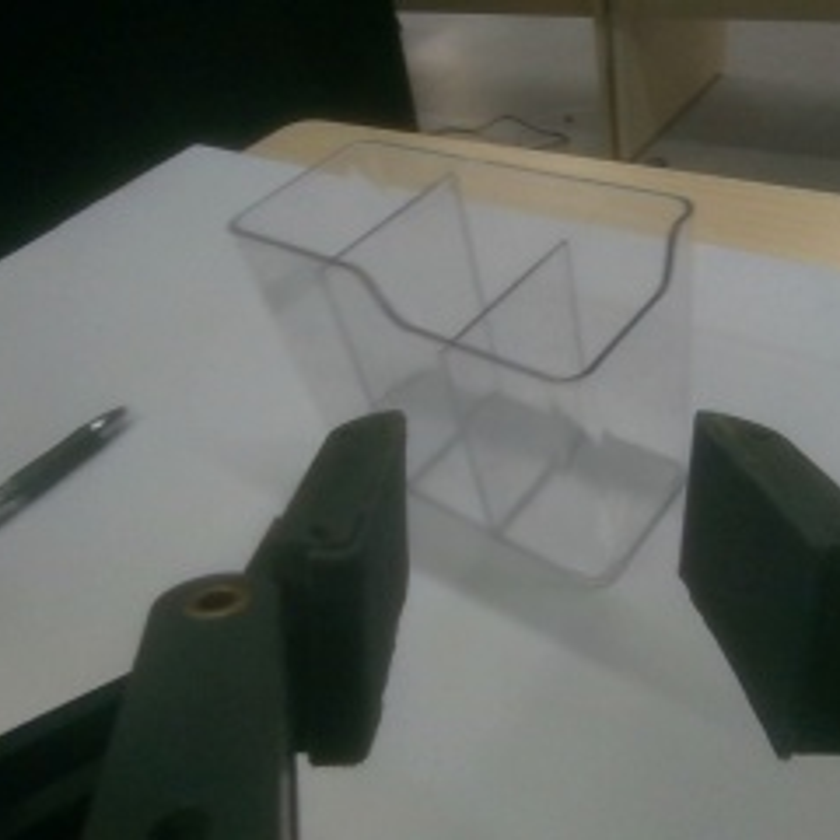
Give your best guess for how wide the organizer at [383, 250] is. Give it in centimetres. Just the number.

13.2

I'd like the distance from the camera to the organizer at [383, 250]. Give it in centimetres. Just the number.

24.5

